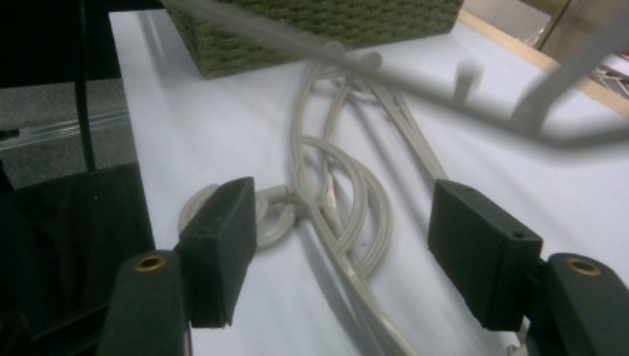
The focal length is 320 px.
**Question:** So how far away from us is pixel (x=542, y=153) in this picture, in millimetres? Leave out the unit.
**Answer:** 312

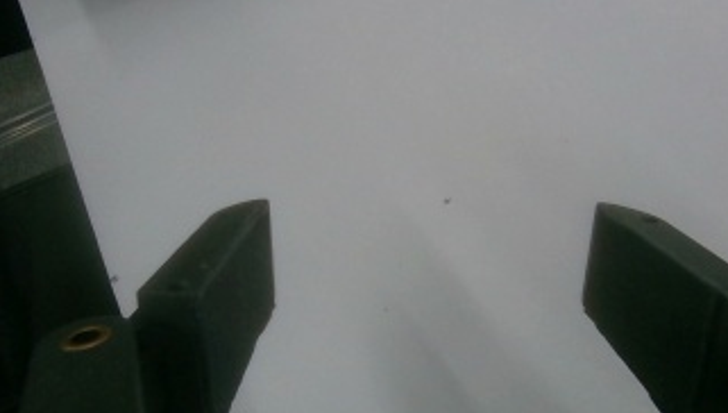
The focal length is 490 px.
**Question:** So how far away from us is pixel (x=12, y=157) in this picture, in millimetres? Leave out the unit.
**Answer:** 1083

